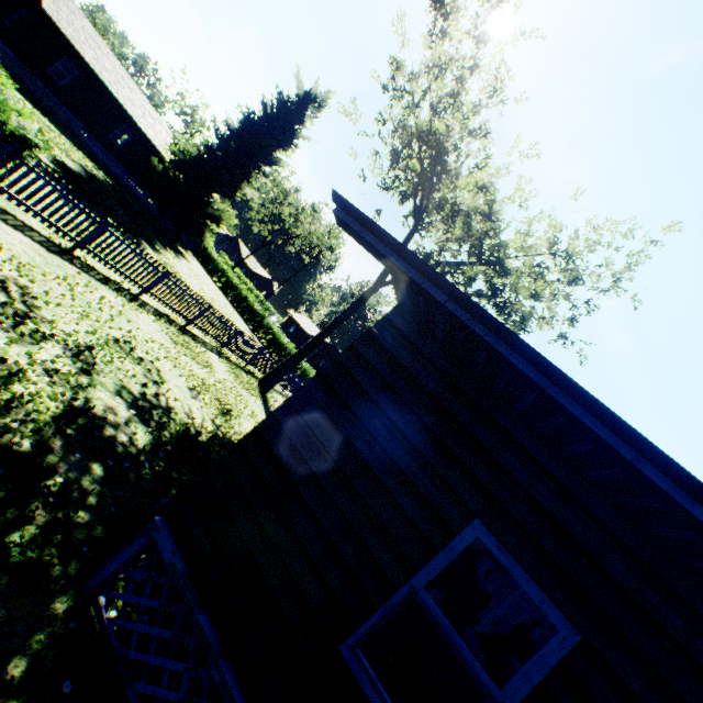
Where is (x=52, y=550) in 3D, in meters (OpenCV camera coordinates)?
(-3.10, 2.07, 3.64)

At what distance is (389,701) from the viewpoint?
2.80 m

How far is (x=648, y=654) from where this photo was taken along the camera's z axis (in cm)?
253

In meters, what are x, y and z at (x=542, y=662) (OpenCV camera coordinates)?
(1.43, 2.33, 2.63)

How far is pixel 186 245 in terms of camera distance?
39.8 m

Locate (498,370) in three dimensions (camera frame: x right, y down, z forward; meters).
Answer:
(1.23, 0.16, 2.95)

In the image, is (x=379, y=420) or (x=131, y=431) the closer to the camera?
(x=379, y=420)

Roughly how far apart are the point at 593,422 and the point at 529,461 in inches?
48.8

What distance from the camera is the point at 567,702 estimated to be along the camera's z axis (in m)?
2.53

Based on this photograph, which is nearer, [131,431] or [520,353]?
[520,353]

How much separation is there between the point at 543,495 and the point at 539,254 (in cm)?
1950

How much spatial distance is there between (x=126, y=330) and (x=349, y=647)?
363 inches

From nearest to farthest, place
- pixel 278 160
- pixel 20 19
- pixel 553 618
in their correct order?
pixel 553 618, pixel 20 19, pixel 278 160

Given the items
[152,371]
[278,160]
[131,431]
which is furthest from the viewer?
[278,160]

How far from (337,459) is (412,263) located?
2.05 meters

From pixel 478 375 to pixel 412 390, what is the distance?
26.1 inches

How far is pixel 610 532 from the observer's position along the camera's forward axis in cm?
283

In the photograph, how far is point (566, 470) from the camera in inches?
120

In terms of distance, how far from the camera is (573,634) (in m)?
2.65

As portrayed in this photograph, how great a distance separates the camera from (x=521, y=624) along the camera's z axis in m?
10.5

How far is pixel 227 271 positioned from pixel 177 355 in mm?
29903

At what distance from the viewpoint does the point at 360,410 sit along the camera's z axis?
12.0ft

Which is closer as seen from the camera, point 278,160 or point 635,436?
point 635,436
